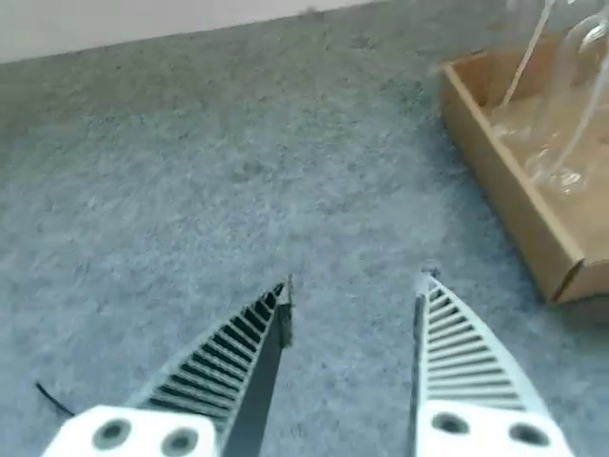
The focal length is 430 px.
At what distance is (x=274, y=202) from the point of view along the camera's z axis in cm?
27.9

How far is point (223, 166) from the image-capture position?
0.31 metres

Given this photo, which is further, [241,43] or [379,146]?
[241,43]

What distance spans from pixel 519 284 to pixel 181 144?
0.817ft

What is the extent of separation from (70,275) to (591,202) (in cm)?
31.2

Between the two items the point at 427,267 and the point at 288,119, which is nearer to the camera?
the point at 427,267

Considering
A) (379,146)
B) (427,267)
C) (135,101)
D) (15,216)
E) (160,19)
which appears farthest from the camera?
(160,19)

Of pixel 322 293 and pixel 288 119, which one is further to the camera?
pixel 288 119

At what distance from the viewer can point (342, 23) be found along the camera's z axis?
388 mm

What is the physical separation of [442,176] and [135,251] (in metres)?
0.20

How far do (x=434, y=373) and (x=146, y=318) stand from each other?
197 millimetres

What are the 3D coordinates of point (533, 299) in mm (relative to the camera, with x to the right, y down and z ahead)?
(114, 35, 214)

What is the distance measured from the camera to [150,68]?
39.8cm

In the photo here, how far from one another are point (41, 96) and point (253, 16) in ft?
0.70

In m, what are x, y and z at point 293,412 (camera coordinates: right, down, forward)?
(-0.005, 0.087, 0.203)

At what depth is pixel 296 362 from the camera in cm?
21.7

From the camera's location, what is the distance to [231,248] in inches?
10.39

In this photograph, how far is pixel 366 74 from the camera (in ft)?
1.11

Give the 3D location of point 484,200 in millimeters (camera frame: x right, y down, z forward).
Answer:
(106, -17, 252)

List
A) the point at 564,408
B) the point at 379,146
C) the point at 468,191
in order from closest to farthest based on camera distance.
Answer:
the point at 564,408
the point at 468,191
the point at 379,146

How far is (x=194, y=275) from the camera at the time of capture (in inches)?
10.13

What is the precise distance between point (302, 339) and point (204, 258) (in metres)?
0.08

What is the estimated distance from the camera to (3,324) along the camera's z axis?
0.26 m
